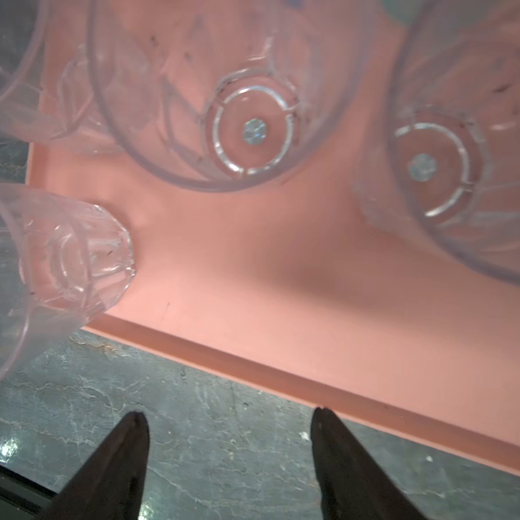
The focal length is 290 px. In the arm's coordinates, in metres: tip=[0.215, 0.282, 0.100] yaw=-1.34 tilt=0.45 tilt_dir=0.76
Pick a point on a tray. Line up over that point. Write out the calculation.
Tray: at (274, 295)
Spot straight below the gripper: (259, 333)
Offset right in the picture ≈ 0.008 m
Offset up in the picture ≈ 0.023 m
Picture right, in the arm's axes = (cos(yaw), sin(yaw)) = (cos(-1.34), sin(-1.34)) = (0.229, -0.973)
Picture up, in the arm's axes = (-sin(yaw), cos(yaw)) = (0.973, 0.229)
Move = offset right × picture right + offset up × picture up = 0.008 × (0.229, -0.973) + 0.023 × (0.973, 0.229) = (0.024, -0.003) m
Target = tip + move = (0.215, 0.282) + (0.024, -0.003) = (0.239, 0.279) m
Distance to move = √(0.024² + (-0.003)²) = 0.024 m
Already lined up (within 0.02 m)? 0.024 ≥ 0.02, so no
